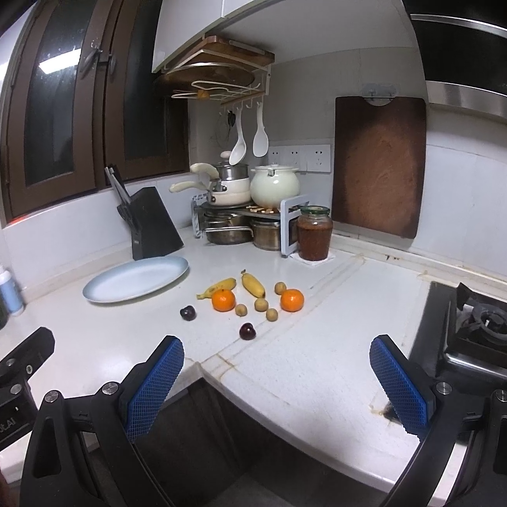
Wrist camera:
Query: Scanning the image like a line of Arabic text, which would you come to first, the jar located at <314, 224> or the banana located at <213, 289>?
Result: the jar
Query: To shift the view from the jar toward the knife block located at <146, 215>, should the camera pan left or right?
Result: left
